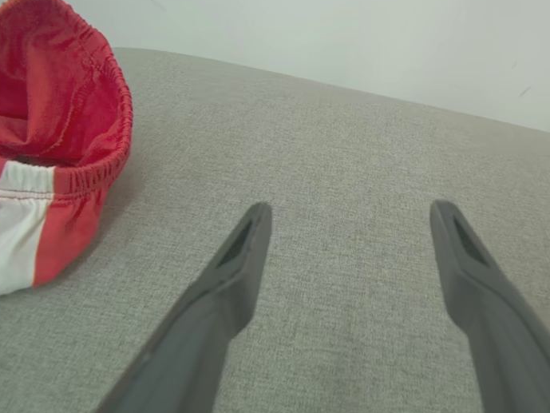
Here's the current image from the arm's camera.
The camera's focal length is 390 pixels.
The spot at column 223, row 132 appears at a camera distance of 0.32 metres.
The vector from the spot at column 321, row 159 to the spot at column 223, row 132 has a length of 0.08 metres.
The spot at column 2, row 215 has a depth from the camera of 0.19 metres.
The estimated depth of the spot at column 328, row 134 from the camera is 0.32 metres.
